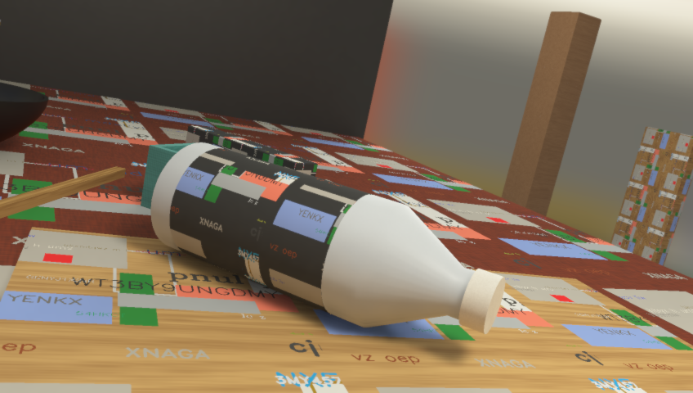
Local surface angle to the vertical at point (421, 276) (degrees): 18
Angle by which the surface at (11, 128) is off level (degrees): 50
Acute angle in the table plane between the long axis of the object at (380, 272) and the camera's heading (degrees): 64
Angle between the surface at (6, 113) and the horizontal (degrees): 69
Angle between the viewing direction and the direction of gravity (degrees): 79
